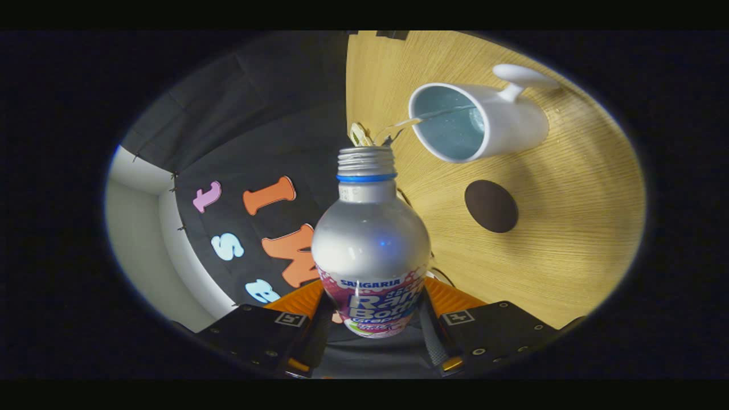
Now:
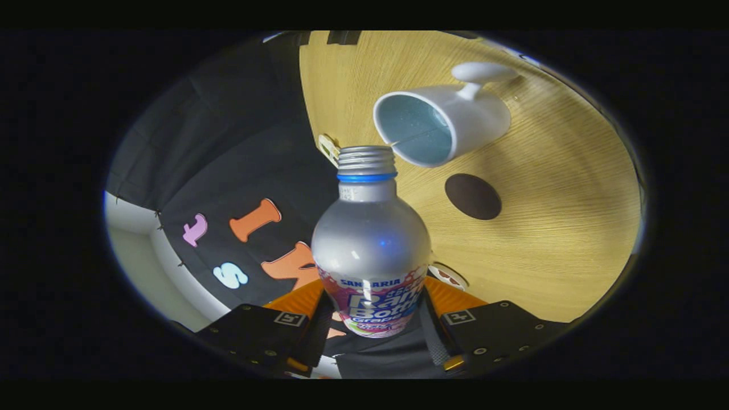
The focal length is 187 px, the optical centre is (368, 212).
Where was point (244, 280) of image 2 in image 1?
[239, 253]
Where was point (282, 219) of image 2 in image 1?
[295, 198]
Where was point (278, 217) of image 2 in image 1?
[292, 196]
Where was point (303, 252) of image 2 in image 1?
[307, 235]
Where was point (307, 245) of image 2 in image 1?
[312, 231]
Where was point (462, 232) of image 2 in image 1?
[471, 243]
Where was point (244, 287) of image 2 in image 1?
[237, 261]
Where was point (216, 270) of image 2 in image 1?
[215, 239]
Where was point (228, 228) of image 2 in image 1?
[240, 199]
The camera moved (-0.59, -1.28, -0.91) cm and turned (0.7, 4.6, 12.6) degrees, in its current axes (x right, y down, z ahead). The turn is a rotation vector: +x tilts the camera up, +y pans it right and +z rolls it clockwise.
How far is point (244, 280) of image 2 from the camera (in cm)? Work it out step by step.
Same point in image 1: (239, 253)
Lens distortion: too large to triangulate
Depth by eye ≈ 63.2 cm
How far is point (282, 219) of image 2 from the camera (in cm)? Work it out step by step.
Same point in image 1: (295, 198)
Lens distortion: small
With the camera's turn undone = (295, 198) rotated by (-0.7, -4.6, -12.6) degrees = (276, 218)
Shift in x = 276 - 282 = -6 px, too small to triangulate
Depth by eye ≈ 67.4 cm
